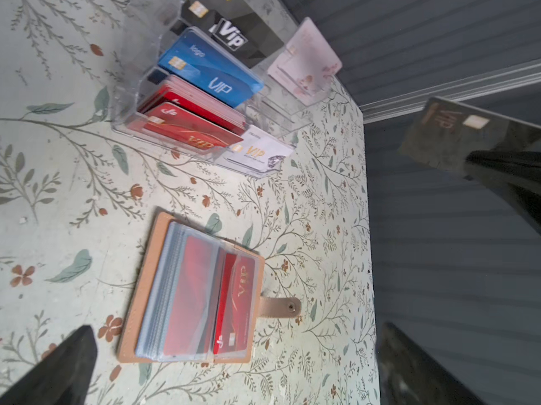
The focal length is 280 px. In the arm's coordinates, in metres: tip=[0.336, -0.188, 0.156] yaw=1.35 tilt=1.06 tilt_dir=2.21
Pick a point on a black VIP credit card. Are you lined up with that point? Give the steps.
Black VIP credit card: at (463, 133)
Where the gripper would land if lowered straight down: (63, 302)
Gap right in the image ≈ 0.136 m
Gap up in the image ≈ 0.094 m
Image right, in the arm's axes = (cos(yaw), sin(yaw)) = (cos(1.35), sin(1.35)) = (0.219, 0.976)
Image up, in the arm's axes = (-sin(yaw), cos(yaw)) = (-0.976, 0.219)
Move = gap right * image right + gap up * image up = 0.136 * (0.219, 0.976) + 0.094 * (-0.976, 0.219) = (-0.062, 0.153) m
Target = tip + move = (0.336, -0.188) + (-0.062, 0.153) = (0.274, -0.035) m
Length of the move = sqrt((-0.062)^2 + 0.153^2) = 0.165 m
Lined up (within 0.02 m)? 0.165 >= 0.02, so no
